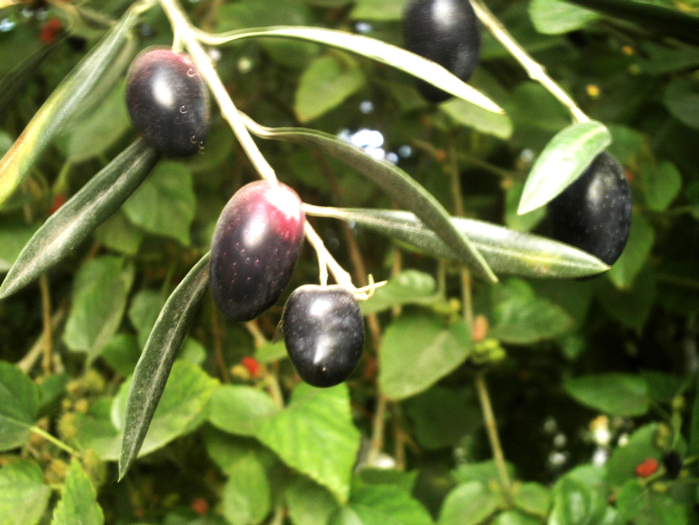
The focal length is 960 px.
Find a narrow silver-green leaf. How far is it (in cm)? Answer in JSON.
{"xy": [484, 238], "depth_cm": 16.9}
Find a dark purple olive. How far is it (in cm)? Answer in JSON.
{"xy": [256, 249], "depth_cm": 15.2}
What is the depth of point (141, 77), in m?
0.169
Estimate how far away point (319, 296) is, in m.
0.159
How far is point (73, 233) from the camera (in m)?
0.168
